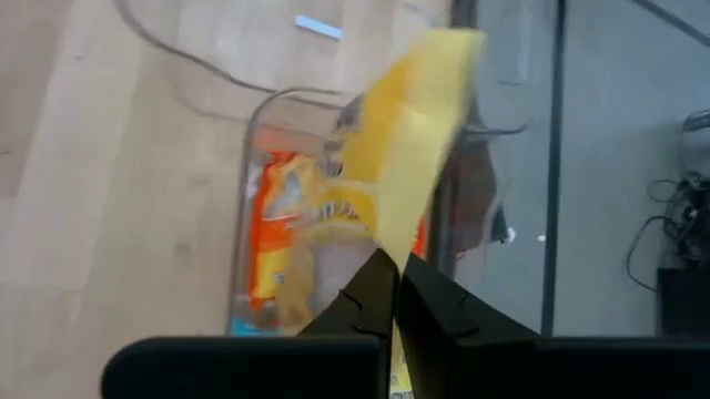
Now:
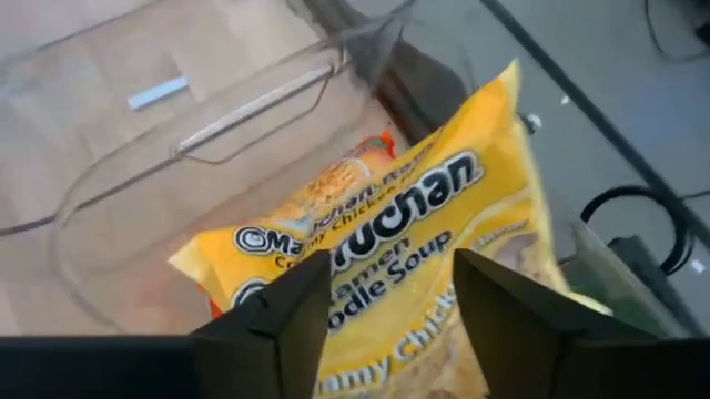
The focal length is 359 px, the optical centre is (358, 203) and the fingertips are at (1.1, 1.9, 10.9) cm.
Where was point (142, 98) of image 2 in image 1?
[306, 21]
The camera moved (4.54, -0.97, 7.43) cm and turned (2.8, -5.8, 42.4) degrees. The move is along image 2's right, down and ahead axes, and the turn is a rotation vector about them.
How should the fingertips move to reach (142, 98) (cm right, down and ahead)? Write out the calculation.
Same point in image 1: (306, 21)
Lens distortion: small
Without the rotation = (306, 21) rotated by (-2.8, 5.8, -42.4) degrees = (242, 111)
Parallax in x = 242 - 142 = 100 px
Pixels from centre = 242 - 358 = -116 px
Depth = (focal length * move right - pixels from centre * move ahead) / parallax = (359 * 4.54 - (-116) * 7.43) / 100 = (1629.86 - (-861.88)) / 100 = 2491.74 / 100 = 24.9 cm
Right of the camera: about -15.1 cm
Down from the camera: about -7.4 cm
From the fingertips = (right, down, depth) - fingertips = (-15.1, -7.4, 24.9) - (1.1, 1.9, 10.9) = (-16.2, -9.3, 14.0) cm
Between the fingers? no
